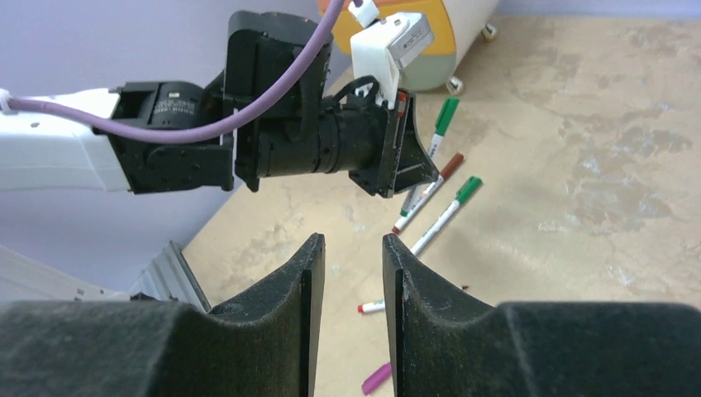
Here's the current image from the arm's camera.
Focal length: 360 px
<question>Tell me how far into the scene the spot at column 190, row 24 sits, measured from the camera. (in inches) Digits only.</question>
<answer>23.7</answer>
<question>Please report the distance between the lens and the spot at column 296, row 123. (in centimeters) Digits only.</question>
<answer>26.9</answer>
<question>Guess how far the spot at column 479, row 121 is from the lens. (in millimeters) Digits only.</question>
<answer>514</answer>
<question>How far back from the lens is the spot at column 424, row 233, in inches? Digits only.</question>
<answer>17.6</answer>
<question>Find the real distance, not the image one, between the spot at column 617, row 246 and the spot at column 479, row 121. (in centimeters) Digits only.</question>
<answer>24.6</answer>
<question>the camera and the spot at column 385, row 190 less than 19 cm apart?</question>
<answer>no</answer>
